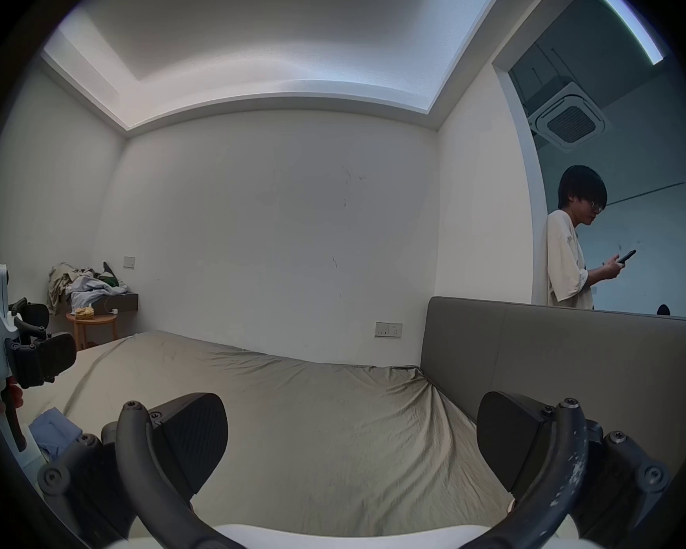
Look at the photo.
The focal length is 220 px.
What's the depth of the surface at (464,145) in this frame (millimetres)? 1099mm
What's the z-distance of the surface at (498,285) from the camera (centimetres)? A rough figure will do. 78cm
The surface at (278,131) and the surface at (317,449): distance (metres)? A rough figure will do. 1.92m
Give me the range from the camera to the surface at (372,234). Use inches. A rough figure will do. 56in
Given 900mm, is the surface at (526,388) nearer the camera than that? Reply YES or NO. YES
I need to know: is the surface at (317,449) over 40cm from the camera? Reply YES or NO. YES
